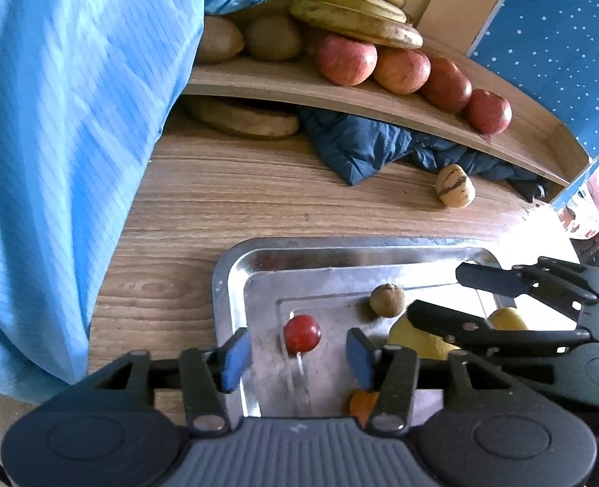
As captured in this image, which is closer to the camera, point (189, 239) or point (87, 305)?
point (87, 305)

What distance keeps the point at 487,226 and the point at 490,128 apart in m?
0.128

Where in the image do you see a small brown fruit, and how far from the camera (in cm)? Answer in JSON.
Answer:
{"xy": [385, 299], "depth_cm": 21.3}

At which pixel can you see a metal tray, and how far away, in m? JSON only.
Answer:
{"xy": [230, 287], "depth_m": 0.194}

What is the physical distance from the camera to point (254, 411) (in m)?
0.163

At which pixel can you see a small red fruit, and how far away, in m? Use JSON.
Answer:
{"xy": [302, 333], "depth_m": 0.187}

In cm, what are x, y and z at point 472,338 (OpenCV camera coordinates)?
(8.4, 4.6, 12.6)

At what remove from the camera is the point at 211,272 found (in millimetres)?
212

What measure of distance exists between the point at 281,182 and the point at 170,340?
6.62 inches

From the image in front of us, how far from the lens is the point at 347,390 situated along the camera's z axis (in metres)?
0.191

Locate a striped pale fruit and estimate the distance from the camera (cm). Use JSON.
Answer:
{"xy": [455, 187], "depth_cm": 29.8}

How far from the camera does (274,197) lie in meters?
0.266

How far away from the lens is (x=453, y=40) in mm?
304

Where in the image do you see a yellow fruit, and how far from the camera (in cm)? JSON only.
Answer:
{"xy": [414, 338], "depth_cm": 17.8}

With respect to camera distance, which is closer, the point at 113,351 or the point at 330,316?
the point at 113,351

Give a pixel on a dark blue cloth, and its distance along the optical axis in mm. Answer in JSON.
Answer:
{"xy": [370, 144], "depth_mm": 296}

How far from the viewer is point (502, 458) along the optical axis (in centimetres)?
3.8

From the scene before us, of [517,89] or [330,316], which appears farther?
[517,89]

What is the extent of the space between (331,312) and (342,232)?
77 mm

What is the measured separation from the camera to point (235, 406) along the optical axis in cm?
15.4

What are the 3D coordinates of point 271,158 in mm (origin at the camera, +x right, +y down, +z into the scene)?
(-27, -83, 291)

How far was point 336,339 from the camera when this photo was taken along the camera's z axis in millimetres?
209

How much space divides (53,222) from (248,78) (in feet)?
0.688
